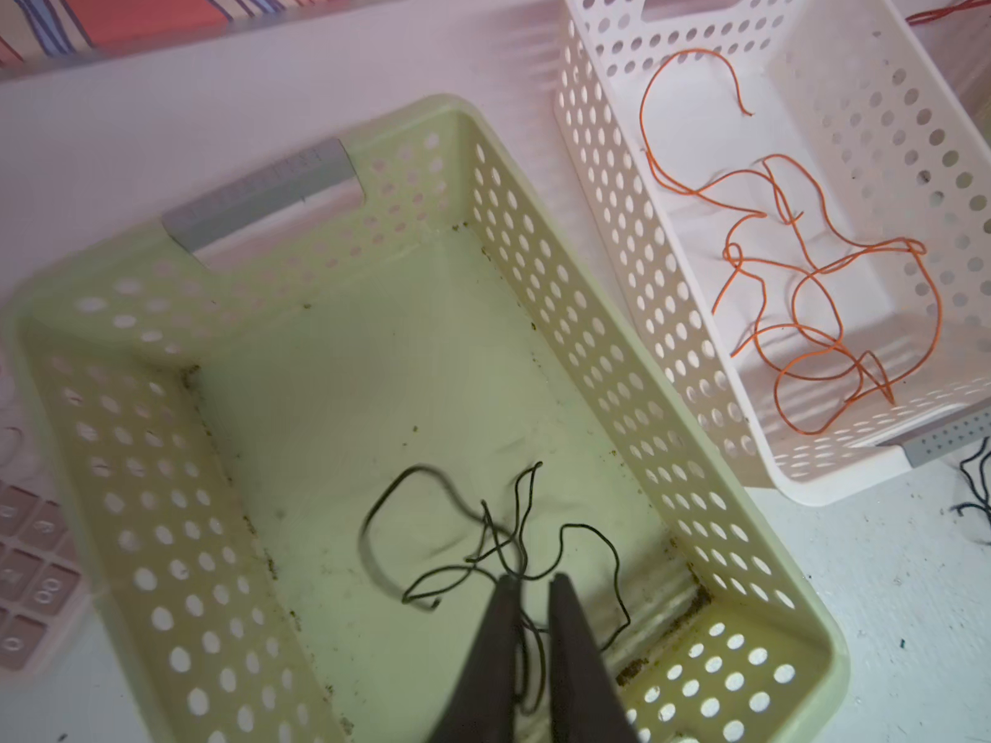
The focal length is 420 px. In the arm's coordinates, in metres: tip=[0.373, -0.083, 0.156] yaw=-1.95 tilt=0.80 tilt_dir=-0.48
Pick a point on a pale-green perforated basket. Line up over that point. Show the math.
Pale-green perforated basket: at (233, 400)
Where the gripper would land: (501, 553)
Gap right in the picture: about -0.151 m
Gap up in the picture: about 0.077 m
Picture right, in the arm's axes = (cos(yaw), sin(yaw)) = (cos(-1.95), sin(-1.95)) = (-0.370, -0.929)
Picture up, in the arm's axes = (-sin(yaw), cos(yaw)) = (0.929, -0.370)
Move = gap right * picture right + gap up * picture up = -0.151 * (-0.370, -0.929) + 0.077 * (0.929, -0.370) = (0.127, 0.112) m
Goal = tip + move = (0.373, -0.083) + (0.127, 0.112) = (0.500, 0.029) m
Length of the move = sqrt(0.127^2 + 0.112^2) = 0.169 m
Lined up to begin with (within 0.02 m)? 0.169 >= 0.02, so no
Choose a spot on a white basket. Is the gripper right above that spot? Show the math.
White basket: at (848, 96)
Where the gripper would land: (501, 553)
Gap right in the picture: about 0.238 m
Gap up in the picture: about 0.277 m
Picture right, in the arm's axes = (cos(yaw), sin(yaw)) = (cos(-1.95), sin(-1.95)) = (-0.370, -0.929)
Picture up, in the arm's axes = (-sin(yaw), cos(yaw)) = (0.929, -0.370)
Move = gap right * picture right + gap up * picture up = 0.238 * (-0.370, -0.929) + 0.277 * (0.929, -0.370) = (0.169, -0.324) m
Goal = tip + move = (0.373, -0.083) + (0.169, -0.324) = (0.542, -0.407) m
Length of the move = sqrt(0.169^2 + (-0.324)^2) = 0.365 m
Lined up (within 0.02 m)? 0.365 >= 0.02, so no
